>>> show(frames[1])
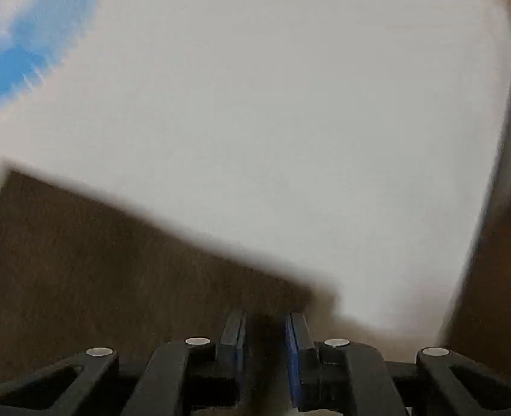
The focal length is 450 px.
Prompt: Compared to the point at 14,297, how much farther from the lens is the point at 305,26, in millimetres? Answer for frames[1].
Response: 87 mm

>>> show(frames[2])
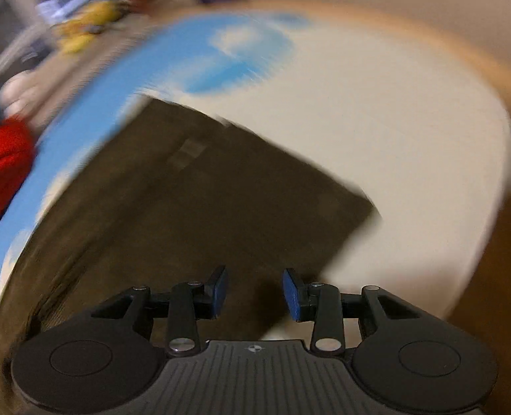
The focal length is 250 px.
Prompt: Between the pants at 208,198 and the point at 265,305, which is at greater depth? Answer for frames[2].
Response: The pants at 208,198

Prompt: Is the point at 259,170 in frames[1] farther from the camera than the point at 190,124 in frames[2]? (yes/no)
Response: No

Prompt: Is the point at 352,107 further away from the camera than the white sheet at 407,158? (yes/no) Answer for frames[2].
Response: Yes

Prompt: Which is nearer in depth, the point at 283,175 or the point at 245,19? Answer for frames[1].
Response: The point at 283,175

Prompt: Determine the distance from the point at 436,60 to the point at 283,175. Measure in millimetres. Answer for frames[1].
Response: 139 mm

